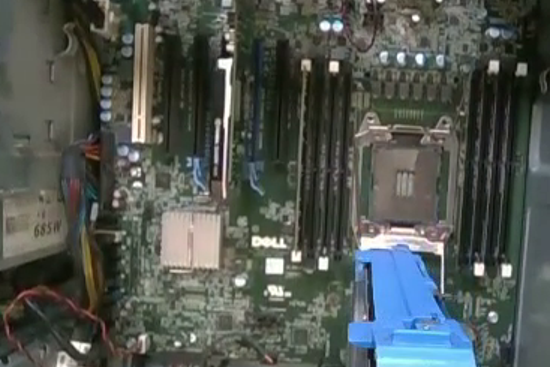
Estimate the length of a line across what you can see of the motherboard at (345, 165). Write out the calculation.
Real size ≈ 31.8 cm
Endpoints: (103, 157), (524, 171)
Size in the image = sqrt((524 - 103)^2 + (171 - 157)^2) = 421 px
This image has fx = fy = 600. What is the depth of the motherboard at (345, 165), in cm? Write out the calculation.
Depth = focal length * real size / size in the image = 600 * 31.8 / 421 = 45.3 cm
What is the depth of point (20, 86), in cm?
35.3
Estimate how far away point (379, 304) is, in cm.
14.5
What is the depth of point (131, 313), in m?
0.461
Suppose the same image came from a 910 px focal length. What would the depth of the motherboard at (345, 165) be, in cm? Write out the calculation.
Depth = focal length * real size / size in the image = 910 * 31.8 / 421 = 68.7 cm
